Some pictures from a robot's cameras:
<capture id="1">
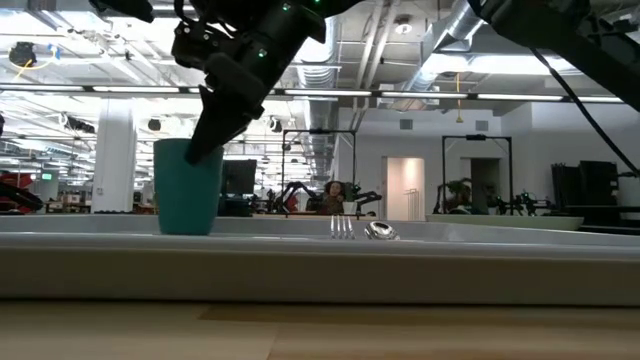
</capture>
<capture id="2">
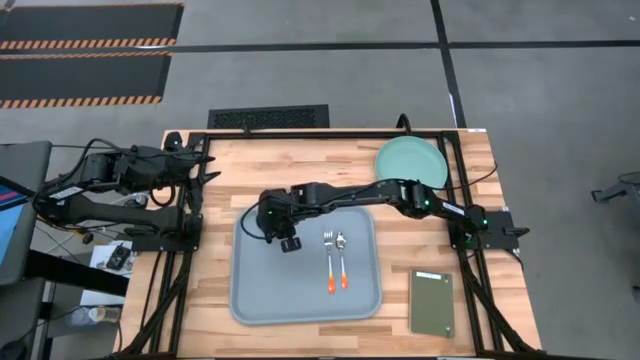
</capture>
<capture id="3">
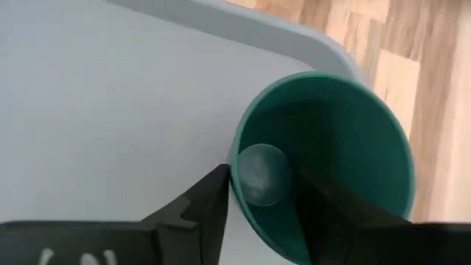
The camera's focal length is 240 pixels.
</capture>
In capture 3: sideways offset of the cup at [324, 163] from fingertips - 1.4 inches to the right
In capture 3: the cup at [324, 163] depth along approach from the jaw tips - 0.8 inches
